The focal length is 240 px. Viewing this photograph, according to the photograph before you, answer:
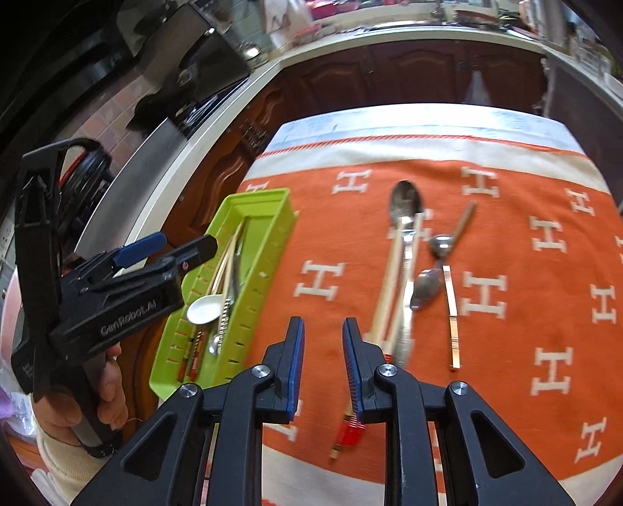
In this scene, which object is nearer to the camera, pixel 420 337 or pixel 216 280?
pixel 420 337

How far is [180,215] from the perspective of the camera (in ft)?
1.392

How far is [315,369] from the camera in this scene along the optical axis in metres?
0.218

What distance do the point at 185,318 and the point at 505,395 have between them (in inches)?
14.85

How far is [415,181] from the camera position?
0.279m

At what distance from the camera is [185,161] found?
0.400 meters

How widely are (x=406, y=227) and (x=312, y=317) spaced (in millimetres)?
139

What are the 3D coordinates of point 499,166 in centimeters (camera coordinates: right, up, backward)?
(24.6, 13.7, -24.3)

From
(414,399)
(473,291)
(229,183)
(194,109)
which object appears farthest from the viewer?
(194,109)

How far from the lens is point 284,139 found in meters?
0.464

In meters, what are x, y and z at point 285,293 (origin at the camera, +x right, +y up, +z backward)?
(-0.040, -0.032, -0.272)

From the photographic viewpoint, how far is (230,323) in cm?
22.3

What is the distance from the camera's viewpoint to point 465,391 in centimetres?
6.2

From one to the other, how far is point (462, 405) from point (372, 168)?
319 mm

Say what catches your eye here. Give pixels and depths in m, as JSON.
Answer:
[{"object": "flat metal chopstick", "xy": [452, 311], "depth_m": 0.195}, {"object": "lime-green tray", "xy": [253, 199], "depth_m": 0.323}, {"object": "white spoon", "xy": [205, 308], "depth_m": 0.283}, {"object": "large metal spoon", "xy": [405, 202], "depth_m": 0.249}]

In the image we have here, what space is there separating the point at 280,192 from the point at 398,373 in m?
0.266

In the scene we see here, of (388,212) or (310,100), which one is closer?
(388,212)

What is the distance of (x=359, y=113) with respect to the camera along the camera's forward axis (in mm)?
419
